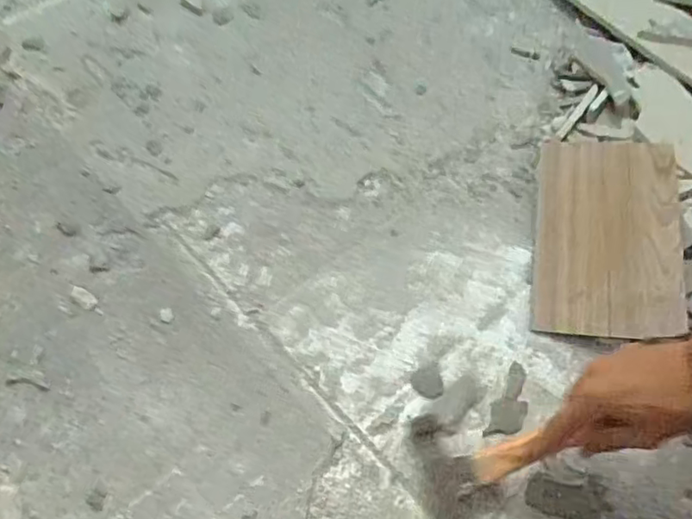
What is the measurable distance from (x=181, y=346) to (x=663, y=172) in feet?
1.91

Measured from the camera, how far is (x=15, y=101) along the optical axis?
0.80m

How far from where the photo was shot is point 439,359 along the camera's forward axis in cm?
60.5

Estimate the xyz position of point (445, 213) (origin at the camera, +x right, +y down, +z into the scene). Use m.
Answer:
(0.122, -0.056, 0.712)

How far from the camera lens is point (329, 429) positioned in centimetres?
56.5

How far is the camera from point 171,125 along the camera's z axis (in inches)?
30.65

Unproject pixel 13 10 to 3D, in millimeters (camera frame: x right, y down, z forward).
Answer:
(-494, -370, 903)

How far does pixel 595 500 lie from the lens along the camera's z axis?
20.46 inches

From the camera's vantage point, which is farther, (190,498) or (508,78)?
(508,78)

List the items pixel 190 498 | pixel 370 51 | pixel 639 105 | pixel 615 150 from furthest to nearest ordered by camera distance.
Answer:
pixel 370 51
pixel 639 105
pixel 615 150
pixel 190 498

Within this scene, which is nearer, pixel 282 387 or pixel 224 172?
pixel 282 387

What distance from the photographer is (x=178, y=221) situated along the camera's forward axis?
0.70 metres

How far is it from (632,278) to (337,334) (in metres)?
0.33

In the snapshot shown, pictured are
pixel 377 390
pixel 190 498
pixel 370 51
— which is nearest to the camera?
pixel 190 498

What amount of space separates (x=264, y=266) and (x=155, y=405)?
0.609ft

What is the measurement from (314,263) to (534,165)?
316mm

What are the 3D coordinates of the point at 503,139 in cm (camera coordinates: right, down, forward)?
(21.4, -16.3, 78.6)

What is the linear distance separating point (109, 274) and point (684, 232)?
0.63 meters

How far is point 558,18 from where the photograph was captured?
91.0cm

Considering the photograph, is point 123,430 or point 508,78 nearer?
point 123,430

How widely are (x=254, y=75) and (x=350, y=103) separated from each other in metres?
0.14

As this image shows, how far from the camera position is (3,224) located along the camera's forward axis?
2.257ft

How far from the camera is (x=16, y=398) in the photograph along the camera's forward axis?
57.8 centimetres
